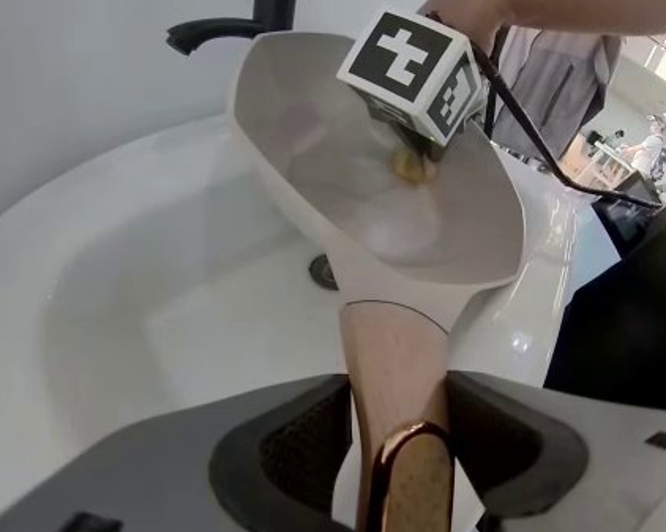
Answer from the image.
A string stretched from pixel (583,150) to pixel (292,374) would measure three hundred eighty centimetres.
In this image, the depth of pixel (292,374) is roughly fifteen centimetres.
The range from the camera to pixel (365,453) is seven centimetres.
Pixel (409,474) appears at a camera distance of six centimetres.
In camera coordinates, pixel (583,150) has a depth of one hundred seventy-three centimetres.
